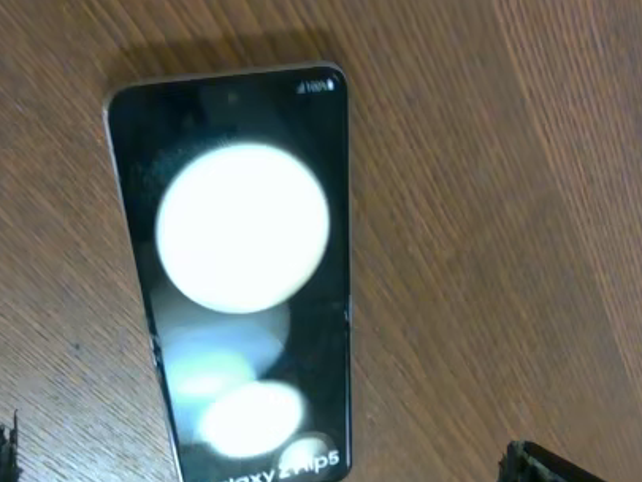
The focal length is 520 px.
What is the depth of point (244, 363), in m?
0.183
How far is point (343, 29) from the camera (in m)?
0.158
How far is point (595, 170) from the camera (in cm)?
20.4
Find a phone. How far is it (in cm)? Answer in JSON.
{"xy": [229, 140], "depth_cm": 15.2}
